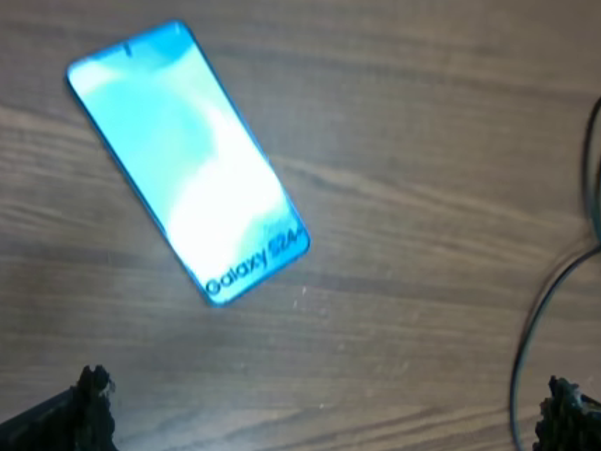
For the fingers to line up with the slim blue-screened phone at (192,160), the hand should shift 8.2 cm left.
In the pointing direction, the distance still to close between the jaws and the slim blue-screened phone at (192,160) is 19.3 cm.
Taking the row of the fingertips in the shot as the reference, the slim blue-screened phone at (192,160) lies above it.
